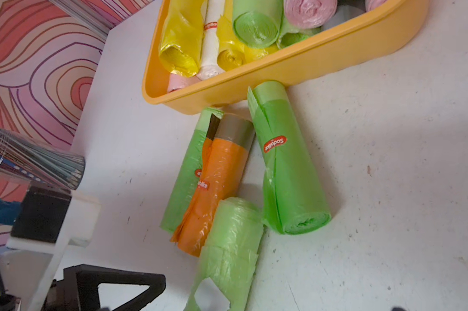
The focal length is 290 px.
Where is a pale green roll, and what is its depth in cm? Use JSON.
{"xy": [227, 263], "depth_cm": 26.4}
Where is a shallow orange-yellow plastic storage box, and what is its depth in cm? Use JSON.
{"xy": [368, 37], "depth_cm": 24.0}
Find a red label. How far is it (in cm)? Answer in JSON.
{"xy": [276, 141], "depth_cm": 27.6}
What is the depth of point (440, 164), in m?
0.22
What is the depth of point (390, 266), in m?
0.22
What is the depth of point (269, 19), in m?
0.28
